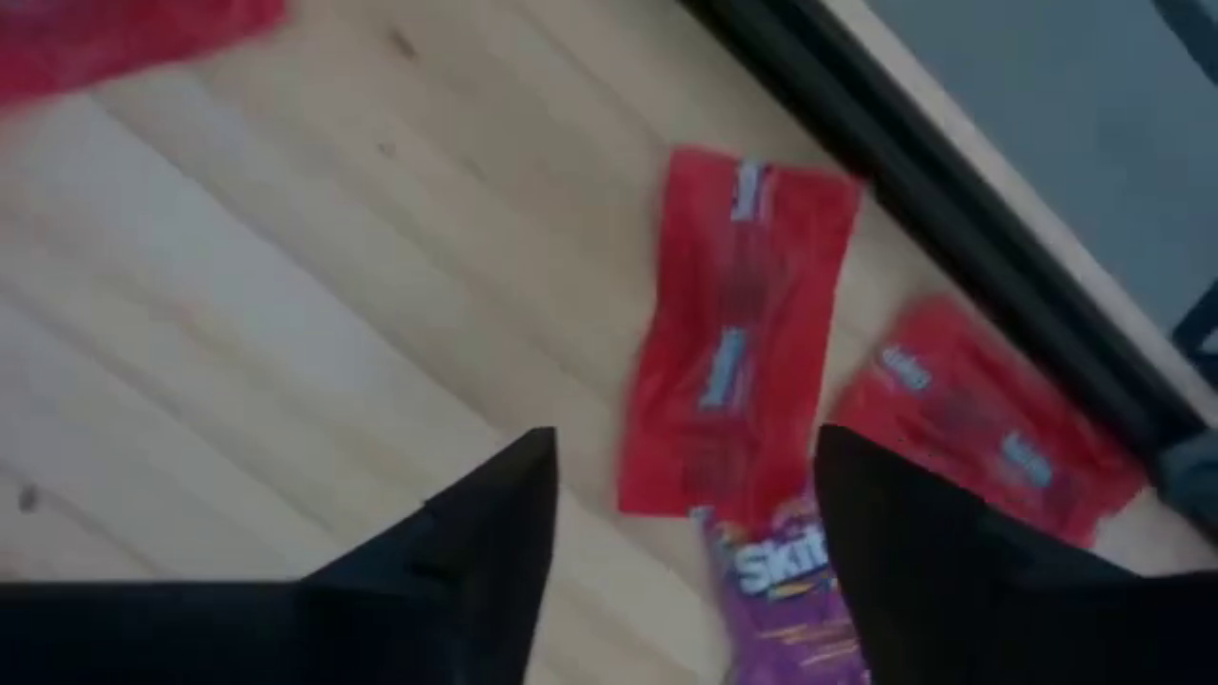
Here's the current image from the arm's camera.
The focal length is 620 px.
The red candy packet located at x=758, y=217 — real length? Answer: It measures roughly 0.105 metres.
